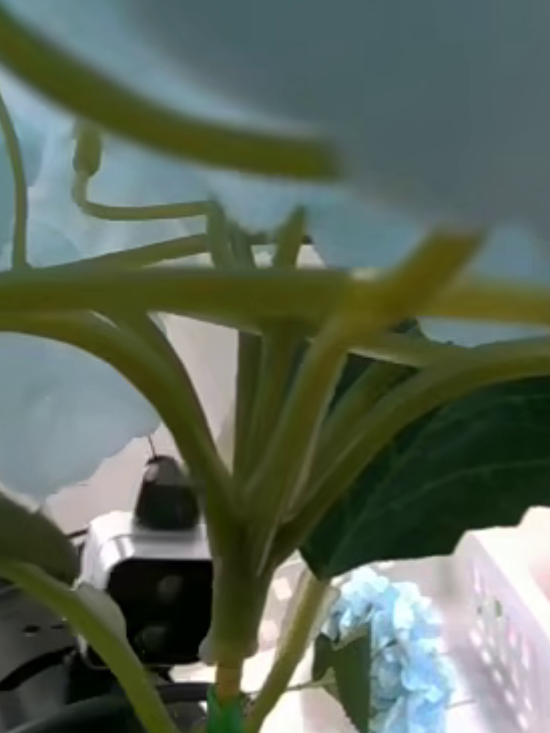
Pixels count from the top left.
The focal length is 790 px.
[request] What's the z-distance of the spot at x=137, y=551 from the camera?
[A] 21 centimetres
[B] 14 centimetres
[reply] A
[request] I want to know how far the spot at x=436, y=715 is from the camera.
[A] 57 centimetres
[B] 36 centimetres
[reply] A
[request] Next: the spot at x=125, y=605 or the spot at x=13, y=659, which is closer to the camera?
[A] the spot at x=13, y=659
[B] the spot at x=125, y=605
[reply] B
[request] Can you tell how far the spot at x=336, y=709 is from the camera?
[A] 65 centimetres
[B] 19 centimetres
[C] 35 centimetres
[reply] A
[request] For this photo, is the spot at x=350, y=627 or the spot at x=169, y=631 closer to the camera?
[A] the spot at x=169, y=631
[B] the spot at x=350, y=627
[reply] A
